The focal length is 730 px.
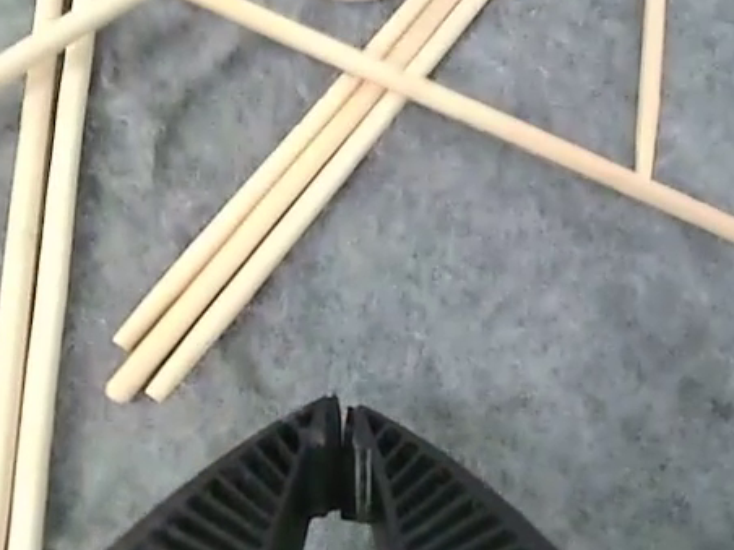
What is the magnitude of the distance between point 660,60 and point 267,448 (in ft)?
0.51

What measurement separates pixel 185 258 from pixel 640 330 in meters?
0.11

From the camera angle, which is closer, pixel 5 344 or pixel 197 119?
pixel 5 344

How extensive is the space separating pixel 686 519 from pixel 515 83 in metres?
0.12

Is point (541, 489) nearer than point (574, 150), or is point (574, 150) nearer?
point (541, 489)

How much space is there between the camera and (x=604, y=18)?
20.8 centimetres

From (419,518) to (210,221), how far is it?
0.305 ft

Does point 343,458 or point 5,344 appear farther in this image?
point 5,344

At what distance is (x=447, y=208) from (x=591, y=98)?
5.4cm

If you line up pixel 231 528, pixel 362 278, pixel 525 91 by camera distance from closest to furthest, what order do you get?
pixel 231 528
pixel 362 278
pixel 525 91

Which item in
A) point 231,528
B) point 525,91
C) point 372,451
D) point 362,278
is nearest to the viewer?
point 231,528

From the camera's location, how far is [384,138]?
0.18 metres

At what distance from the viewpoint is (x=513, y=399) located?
0.17m

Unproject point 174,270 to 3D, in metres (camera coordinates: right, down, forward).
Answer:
(-0.042, -0.001, 0.161)

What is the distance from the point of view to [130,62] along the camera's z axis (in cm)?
18.1

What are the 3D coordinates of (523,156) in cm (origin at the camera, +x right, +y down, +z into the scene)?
(4.0, -3.0, 18.8)

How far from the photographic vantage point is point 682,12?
0.697 ft

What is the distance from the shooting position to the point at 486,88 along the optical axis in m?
0.19

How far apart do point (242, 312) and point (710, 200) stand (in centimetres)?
12.4

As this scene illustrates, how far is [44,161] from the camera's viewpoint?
16.6 cm

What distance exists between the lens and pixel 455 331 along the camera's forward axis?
0.557 ft

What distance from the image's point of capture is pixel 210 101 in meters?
0.18

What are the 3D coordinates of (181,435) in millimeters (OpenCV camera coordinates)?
(-39, 33, 153)
